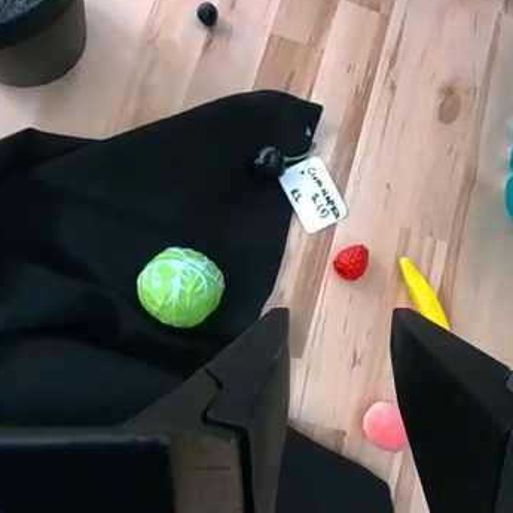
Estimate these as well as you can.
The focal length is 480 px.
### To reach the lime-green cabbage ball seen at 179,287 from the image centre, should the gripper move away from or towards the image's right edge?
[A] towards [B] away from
B

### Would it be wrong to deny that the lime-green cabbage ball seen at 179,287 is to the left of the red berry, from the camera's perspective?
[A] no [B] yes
B

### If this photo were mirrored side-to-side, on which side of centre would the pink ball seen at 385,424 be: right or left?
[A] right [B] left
B

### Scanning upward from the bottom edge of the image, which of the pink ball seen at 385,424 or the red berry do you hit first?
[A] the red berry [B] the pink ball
B

